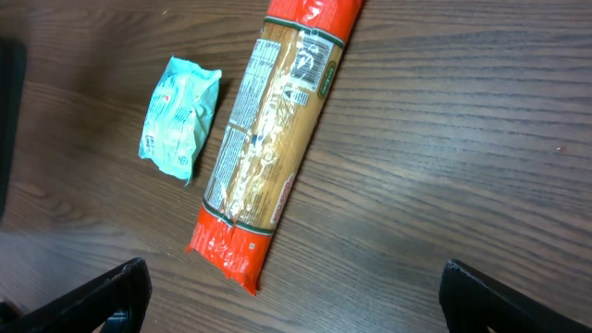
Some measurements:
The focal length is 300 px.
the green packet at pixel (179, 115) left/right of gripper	left
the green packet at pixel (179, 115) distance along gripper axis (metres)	0.238
